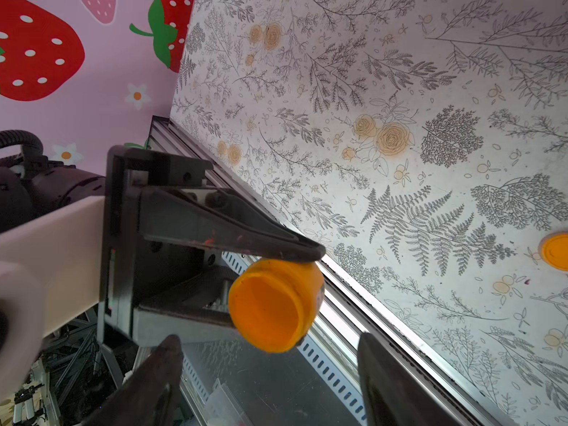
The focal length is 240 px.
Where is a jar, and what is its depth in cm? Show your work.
Pixel: (274, 305)
Edges: (228, 302), (319, 310)
Size in the image = √((319 − 228)² + (310 − 302)²) = 91 px
True size ≈ 3.5 cm
Depth = focal length × true size ÷ size in the image = 240 × 3.5 ÷ 91 = 9.2 cm
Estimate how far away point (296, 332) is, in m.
0.090
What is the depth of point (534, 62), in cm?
23.2
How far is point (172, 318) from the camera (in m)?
0.111
